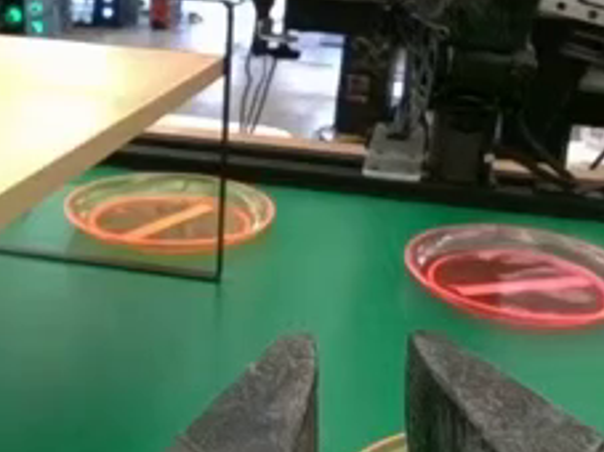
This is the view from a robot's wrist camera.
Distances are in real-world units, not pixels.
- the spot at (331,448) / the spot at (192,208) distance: 32.1 cm
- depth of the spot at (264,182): 77.3 cm
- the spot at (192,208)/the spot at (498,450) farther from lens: The spot at (192,208)
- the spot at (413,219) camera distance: 70.5 cm
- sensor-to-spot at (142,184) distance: 73.3 cm
